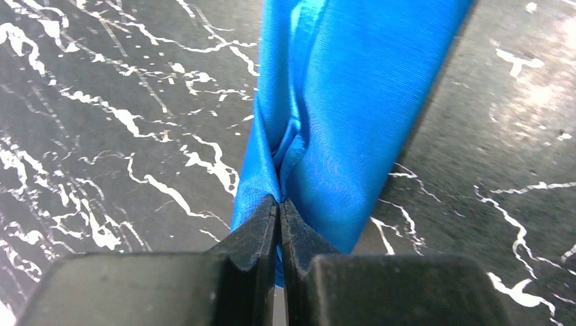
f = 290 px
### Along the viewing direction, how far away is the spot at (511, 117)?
12.4cm

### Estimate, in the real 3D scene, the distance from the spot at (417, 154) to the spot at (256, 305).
11.8cm

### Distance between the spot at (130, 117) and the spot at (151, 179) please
5.0cm

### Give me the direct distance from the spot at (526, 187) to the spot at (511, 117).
3.1cm

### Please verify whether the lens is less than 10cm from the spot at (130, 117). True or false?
false

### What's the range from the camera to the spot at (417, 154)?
14.3cm

